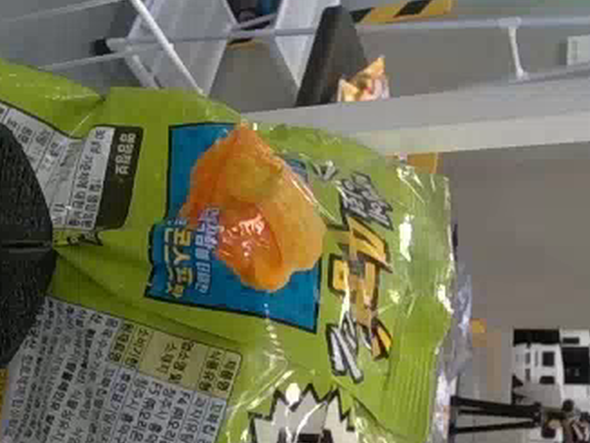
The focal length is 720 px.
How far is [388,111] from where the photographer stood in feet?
0.82

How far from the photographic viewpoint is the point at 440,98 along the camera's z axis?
24.3cm

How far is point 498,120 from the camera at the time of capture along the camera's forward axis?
231mm

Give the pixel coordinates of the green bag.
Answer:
(95, 429)

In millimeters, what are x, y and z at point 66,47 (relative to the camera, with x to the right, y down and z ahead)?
(-580, -442, 1816)

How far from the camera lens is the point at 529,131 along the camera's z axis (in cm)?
23.2

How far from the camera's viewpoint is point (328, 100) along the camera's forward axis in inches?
48.61

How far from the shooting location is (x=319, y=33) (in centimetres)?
132.9

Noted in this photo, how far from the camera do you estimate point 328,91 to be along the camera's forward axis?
1.24 metres

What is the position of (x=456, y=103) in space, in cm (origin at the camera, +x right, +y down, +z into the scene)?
(5.4, -3.9, 24.0)

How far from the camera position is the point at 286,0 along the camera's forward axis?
1792 millimetres
